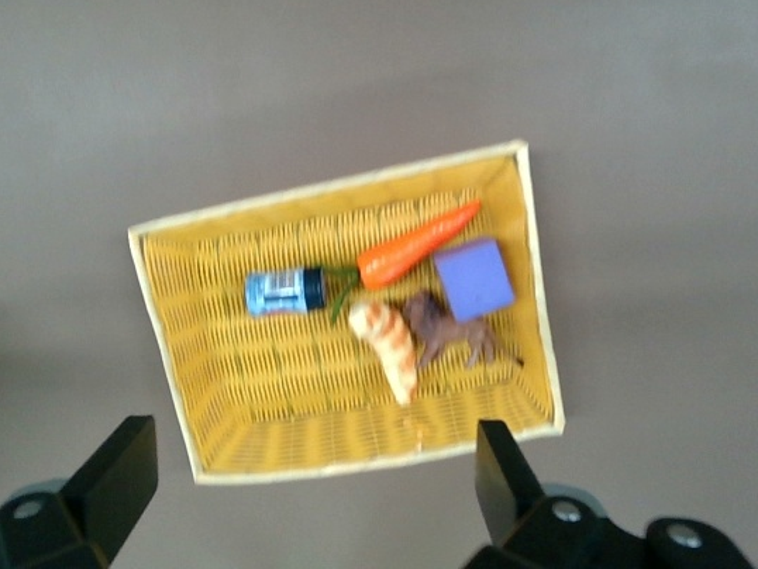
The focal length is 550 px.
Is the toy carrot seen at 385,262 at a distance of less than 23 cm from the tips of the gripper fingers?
No.
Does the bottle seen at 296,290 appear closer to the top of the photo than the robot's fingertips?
Yes.
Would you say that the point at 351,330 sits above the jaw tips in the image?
Yes.
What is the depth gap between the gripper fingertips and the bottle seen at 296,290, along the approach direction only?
14.9 in.
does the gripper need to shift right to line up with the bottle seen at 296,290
No.
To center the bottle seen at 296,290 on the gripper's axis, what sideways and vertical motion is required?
Left: 1.9 in, down: 1.6 in.
